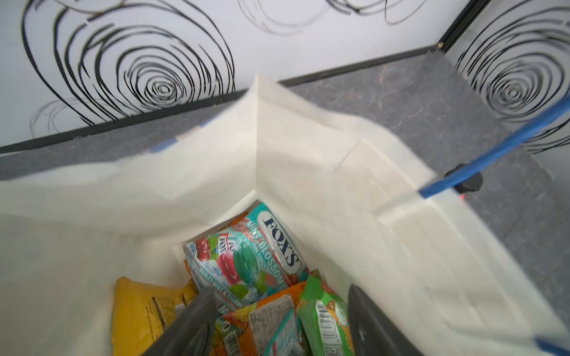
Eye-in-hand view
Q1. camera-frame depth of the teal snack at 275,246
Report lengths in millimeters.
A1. about 287 mm

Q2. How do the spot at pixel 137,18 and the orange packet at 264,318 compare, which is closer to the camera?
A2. the orange packet at 264,318

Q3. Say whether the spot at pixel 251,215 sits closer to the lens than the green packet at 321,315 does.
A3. no

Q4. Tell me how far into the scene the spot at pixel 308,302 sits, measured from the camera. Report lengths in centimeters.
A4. about 20 cm

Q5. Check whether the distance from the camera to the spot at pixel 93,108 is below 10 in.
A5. no

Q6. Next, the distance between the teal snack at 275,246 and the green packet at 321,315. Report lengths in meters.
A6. about 0.13 m

